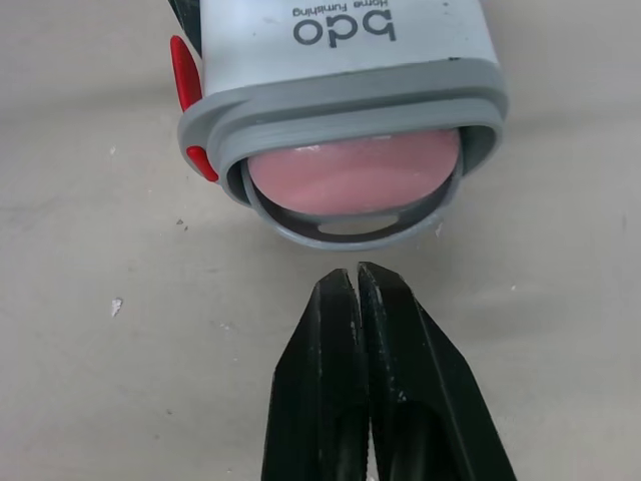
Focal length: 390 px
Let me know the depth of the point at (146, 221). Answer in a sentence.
The point at (146, 221) has a depth from the camera of 0.138 m.
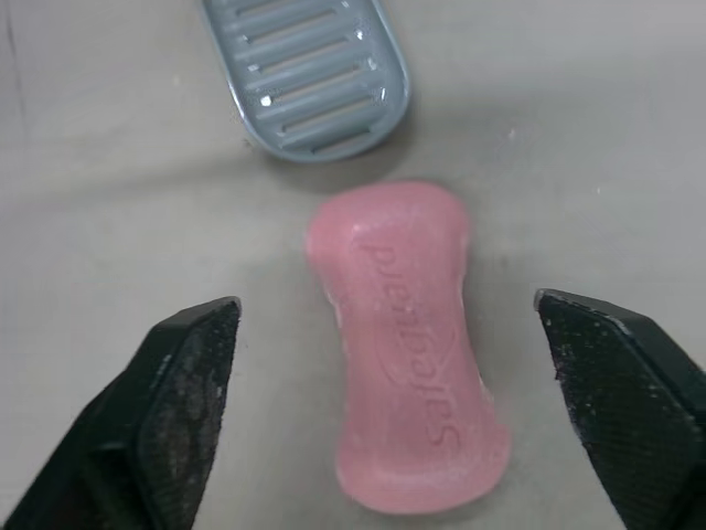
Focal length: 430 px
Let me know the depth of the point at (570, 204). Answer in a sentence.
The point at (570, 204) has a depth from the camera of 0.142 m.
